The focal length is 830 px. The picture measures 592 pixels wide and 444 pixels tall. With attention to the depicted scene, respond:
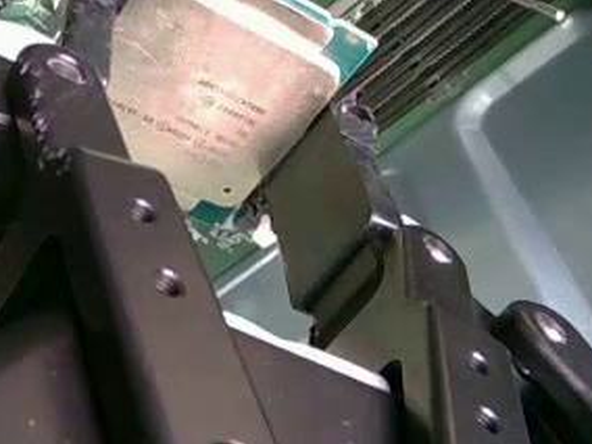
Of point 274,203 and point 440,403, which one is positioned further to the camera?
point 274,203

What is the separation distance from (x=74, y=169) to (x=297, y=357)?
0.031 meters

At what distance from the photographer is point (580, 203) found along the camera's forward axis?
24.0 cm

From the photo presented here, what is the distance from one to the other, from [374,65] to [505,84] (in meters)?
0.045

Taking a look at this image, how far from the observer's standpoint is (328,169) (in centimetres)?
14.2

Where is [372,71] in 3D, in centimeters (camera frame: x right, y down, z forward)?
(2.5, -5.1, 28.2)

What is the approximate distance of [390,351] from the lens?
10.6cm

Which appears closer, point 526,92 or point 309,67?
point 309,67

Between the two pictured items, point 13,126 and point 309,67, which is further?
point 309,67

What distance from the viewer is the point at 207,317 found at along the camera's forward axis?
0.260 feet

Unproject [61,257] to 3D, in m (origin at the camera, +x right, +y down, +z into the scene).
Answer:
(-0.025, 0.004, 0.087)

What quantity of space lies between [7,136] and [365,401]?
2.17 inches

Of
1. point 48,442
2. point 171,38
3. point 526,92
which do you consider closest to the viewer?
point 48,442

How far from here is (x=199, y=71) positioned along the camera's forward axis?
14.4 cm

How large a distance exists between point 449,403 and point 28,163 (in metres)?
0.055

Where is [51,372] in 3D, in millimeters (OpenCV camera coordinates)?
(-22, 13, 72)

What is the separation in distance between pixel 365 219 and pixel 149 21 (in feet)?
0.163

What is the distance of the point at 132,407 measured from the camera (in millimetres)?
68

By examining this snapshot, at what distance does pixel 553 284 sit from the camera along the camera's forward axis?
9.03 inches

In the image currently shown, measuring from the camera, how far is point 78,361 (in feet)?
0.246

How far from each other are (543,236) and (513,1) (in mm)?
81

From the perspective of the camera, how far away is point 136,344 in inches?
2.81

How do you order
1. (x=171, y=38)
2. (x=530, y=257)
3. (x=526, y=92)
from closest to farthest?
(x=171, y=38) → (x=530, y=257) → (x=526, y=92)
